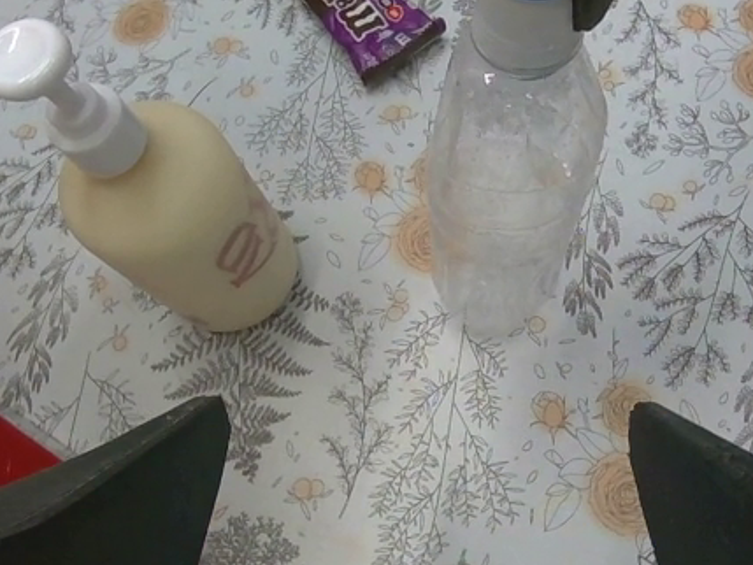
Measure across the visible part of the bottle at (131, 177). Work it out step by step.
True size: about 7.2 cm
Opposite edges: (83, 244), (183, 107)
Apparent size = sqrt((183 - 83)^2 + (244 - 107)^2) = 170 px
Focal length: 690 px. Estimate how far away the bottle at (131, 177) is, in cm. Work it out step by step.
Distance = focal length * true size / apparent size = 690 * 7.2 / 170 = 29.2 cm
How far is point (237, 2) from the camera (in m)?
0.461
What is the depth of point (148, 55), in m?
0.457
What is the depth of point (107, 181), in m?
0.271
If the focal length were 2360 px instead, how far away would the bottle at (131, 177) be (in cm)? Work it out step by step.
Distance = focal length * true size / apparent size = 2360 * 7.2 / 170 = 100.0 cm
